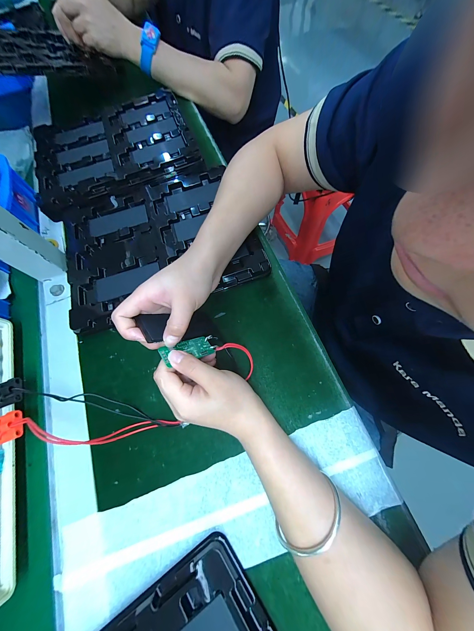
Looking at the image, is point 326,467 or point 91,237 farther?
point 91,237

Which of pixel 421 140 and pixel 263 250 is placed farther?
pixel 263 250

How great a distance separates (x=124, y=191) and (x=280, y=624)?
0.552m

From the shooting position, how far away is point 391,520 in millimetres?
211

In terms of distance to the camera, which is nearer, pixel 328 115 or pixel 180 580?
pixel 180 580

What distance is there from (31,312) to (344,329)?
0.458 meters

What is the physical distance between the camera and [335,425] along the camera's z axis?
24.3 cm

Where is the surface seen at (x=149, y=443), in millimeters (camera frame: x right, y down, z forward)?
(-100, 147, 252)

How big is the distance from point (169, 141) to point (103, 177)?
0.132 m

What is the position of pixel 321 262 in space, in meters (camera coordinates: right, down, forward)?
(0.417, -0.263, 1.085)

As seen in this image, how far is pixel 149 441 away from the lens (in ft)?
0.828

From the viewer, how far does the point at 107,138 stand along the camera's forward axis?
0.399 metres

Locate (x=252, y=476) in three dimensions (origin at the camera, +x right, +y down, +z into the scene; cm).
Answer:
(1.7, 17.4, 23.6)

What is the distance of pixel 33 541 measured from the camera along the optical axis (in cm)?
26.5

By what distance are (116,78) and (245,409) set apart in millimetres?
688

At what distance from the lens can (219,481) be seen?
235 millimetres

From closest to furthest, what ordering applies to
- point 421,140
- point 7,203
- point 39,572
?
point 421,140, point 39,572, point 7,203

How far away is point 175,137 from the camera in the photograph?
0.392 meters

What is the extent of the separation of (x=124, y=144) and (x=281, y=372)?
475 millimetres

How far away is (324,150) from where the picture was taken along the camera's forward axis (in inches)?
9.69

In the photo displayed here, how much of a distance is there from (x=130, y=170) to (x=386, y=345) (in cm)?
45.2

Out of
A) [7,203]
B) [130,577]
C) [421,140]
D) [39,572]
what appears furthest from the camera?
[7,203]

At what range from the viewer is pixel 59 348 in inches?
11.91
